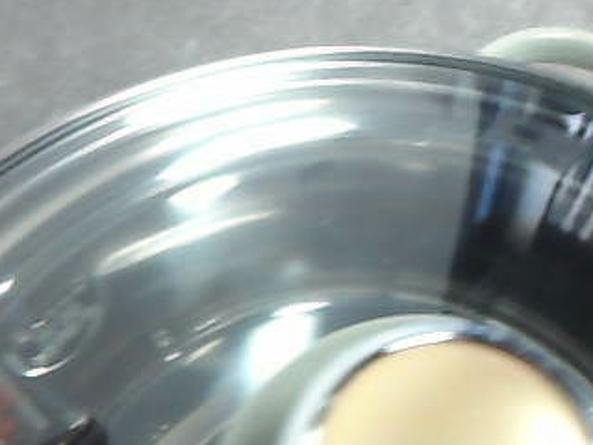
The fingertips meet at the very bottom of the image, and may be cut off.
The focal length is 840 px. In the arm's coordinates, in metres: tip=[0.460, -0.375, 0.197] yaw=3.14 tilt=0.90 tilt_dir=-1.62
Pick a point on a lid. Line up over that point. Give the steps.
Lid: pixel (138, 273)
Going straight down, the gripper lands at: (391, 443)
Error right in the picture ≈ -0.060 m
Error up in the picture ≈ 0.062 m
Picture right, in the arm's axes = (cos(yaw), sin(yaw)) = (cos(3.14), sin(3.14)) = (-1.000, 0.002)
Picture up, in the arm's axes = (-sin(yaw), cos(yaw)) = (-0.002, -1.000)
Move = error right * picture right + error up * picture up = -0.060 * (-1.000, 0.002) + 0.062 * (-0.002, -1.000) = (0.060, -0.062) m
Target = tip + move = (0.460, -0.375) + (0.060, -0.062) = (0.520, -0.437) m
Distance to move = sqrt(0.060^2 + (-0.062)^2) = 0.086 m
Lined up before the move (within 0.02 m)? 0.086 >= 0.02, so no
